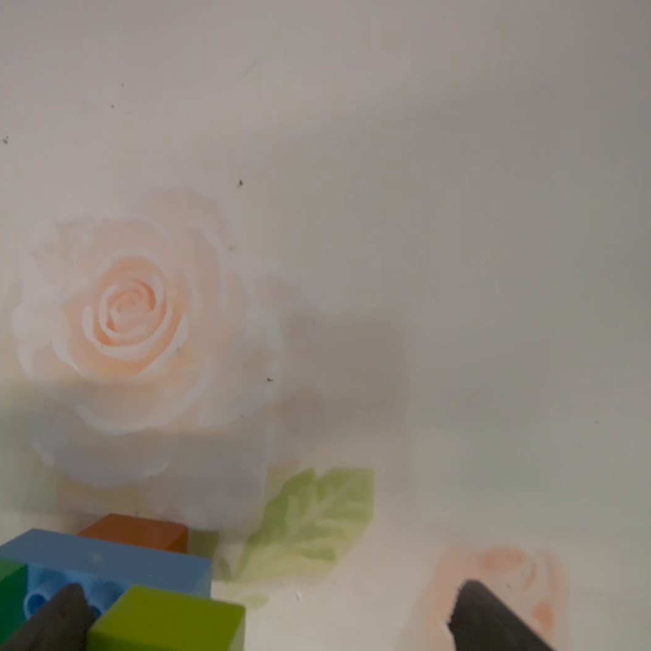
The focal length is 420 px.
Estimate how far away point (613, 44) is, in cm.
12.0
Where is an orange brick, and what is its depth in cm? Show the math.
Position in the image: (130, 530)
Opposite edges: (93, 524), (187, 539)
Size in pixels = sqrt((187 - 93)^2 + (539 - 524)^2) = 95 px
True size ≈ 3.6 cm
Depth = focal length * true size / size in pixels = 420 * 3.6 / 95 = 15.9 cm
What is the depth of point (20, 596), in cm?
11.9
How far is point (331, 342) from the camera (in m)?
0.138
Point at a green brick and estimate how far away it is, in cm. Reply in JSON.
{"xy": [167, 642], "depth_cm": 8.2}
